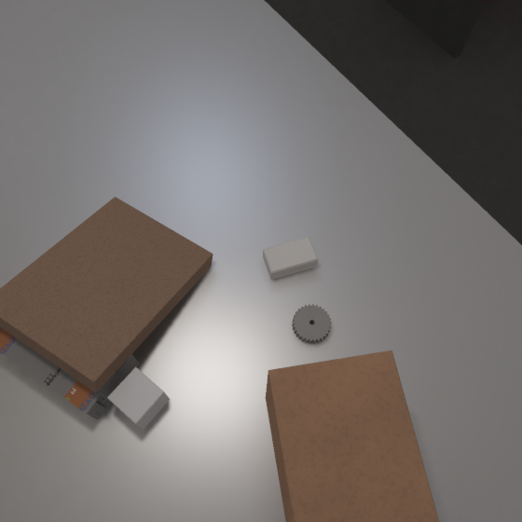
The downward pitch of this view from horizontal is 65 deg.
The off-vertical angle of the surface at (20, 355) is 90 deg.
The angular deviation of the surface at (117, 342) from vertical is 74 deg.
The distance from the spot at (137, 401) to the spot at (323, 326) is 8.0 inches.
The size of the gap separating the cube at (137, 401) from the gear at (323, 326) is 5.7 inches.
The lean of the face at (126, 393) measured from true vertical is 90 deg.
